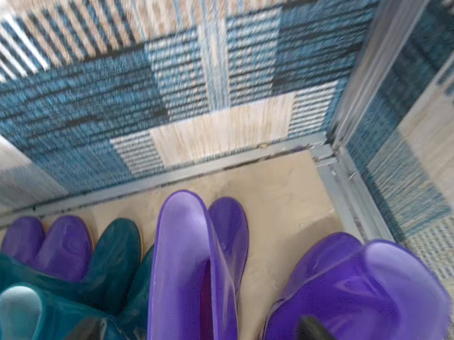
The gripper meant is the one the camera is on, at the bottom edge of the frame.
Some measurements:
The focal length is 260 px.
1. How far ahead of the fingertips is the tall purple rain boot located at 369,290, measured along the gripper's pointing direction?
To be level with the tall purple rain boot located at 369,290, the gripper must still advance 5.9 cm.
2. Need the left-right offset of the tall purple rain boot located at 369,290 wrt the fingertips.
Lining my fingers up with the tall purple rain boot located at 369,290 takes a sideways move of 10.9 cm right.
